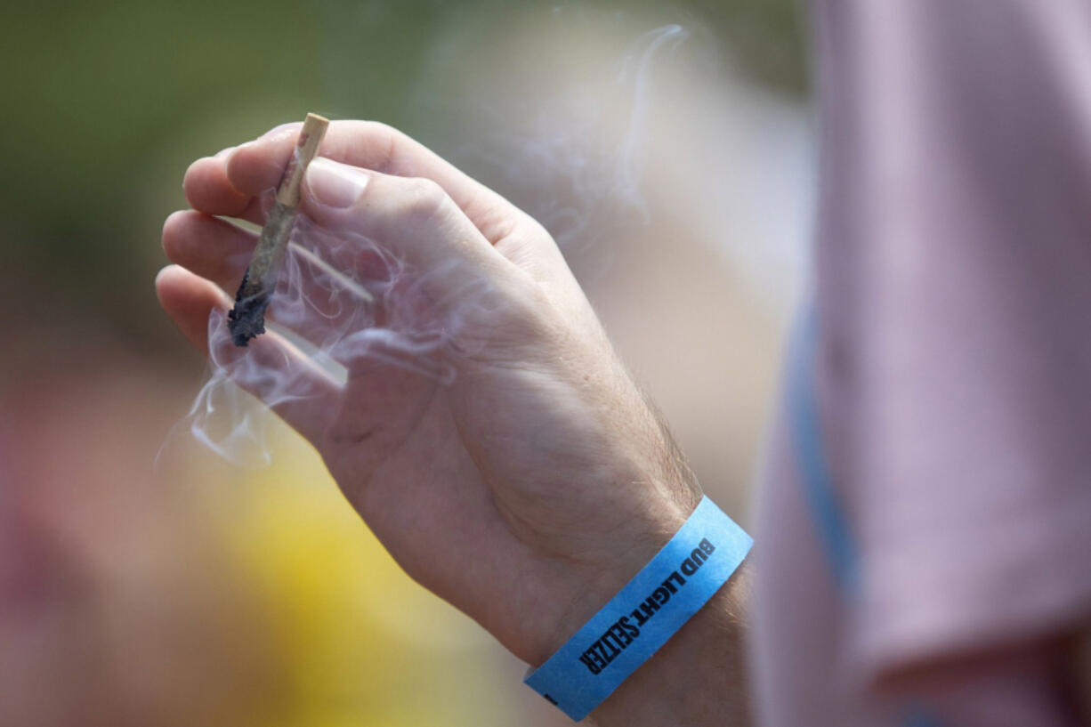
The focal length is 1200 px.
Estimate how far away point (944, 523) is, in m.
0.160
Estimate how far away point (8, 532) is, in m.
0.438
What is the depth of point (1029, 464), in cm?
16.1
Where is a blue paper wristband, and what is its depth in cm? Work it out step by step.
Position in the image: (643, 614)
Endpoints: (550, 701), (735, 524)
Apparent span = sqrt((735 - 550)**2 + (701 - 524)**2) = 256 px
Real span ~ 6.5 cm
Distance from the camera = focal length * real span / apparent span = 1200 * 6.5 / 256 = 30.5 cm
